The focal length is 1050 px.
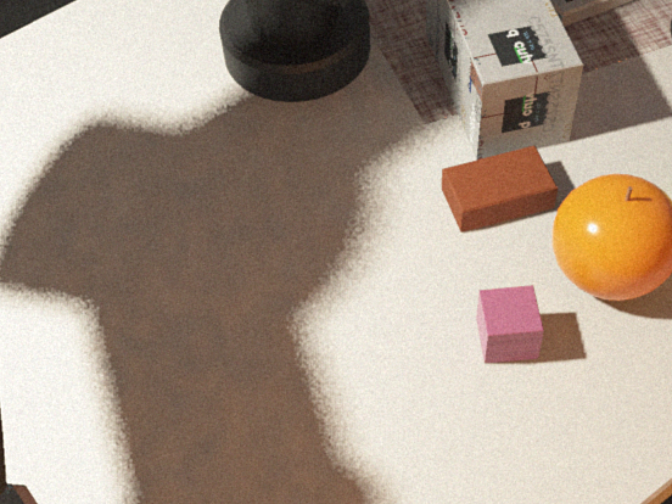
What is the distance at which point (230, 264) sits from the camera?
2.168 feet

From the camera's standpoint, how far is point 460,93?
0.705 meters

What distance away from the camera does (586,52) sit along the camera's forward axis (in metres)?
0.755

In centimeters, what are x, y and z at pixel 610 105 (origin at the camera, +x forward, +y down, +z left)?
(72.4, -10.0, -18.8)

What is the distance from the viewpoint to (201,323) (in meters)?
0.636

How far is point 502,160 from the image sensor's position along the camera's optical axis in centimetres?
67.1

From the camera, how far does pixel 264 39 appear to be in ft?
2.387

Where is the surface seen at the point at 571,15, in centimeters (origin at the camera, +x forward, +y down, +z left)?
(76.4, -17.0, -17.0)

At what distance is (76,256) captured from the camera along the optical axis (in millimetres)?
671

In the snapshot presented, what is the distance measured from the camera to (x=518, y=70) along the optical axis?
0.649 m

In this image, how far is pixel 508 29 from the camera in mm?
670

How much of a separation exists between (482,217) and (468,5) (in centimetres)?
14.0

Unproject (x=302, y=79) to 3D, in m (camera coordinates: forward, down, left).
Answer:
(0.719, -0.117, 0.023)

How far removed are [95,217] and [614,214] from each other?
32.9cm
